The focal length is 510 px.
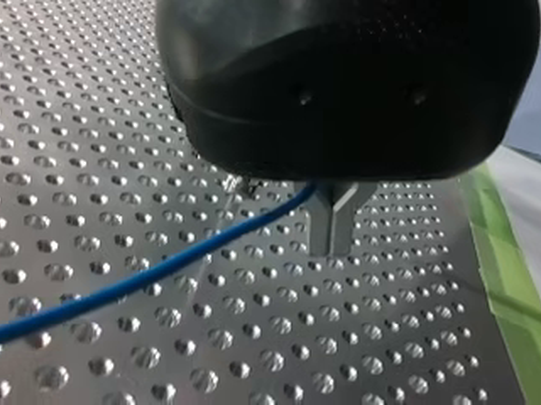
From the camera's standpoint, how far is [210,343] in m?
0.177

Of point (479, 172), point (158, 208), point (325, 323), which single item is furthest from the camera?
point (479, 172)

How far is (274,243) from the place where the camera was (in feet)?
0.810

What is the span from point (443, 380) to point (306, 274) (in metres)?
0.073

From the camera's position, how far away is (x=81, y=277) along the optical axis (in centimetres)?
18.1

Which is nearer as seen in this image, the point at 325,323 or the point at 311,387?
the point at 311,387

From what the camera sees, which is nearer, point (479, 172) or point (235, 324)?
point (235, 324)

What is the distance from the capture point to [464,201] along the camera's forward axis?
408mm

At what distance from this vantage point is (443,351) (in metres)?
0.225

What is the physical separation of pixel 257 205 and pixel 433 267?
10.9 centimetres

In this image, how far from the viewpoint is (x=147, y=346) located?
16.6 centimetres

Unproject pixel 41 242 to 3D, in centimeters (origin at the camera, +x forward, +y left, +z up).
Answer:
(18.9, 8.2, -1.4)

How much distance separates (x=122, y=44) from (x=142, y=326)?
0.289 metres

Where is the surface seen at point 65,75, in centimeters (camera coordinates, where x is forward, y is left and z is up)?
(31.6, 12.2, 7.6)

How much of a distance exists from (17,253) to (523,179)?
0.525m

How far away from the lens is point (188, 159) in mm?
285

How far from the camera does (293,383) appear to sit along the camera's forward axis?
6.92 inches

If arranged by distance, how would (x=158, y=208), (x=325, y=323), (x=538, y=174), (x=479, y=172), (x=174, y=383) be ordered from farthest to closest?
(x=538, y=174) > (x=479, y=172) > (x=158, y=208) > (x=325, y=323) > (x=174, y=383)

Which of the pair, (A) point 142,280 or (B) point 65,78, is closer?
(A) point 142,280

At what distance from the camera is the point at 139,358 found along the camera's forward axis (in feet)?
0.529

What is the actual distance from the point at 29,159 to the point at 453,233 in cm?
25.9

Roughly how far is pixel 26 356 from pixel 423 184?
327mm

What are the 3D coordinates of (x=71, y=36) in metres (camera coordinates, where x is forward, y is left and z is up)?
(0.375, 0.140, 0.118)
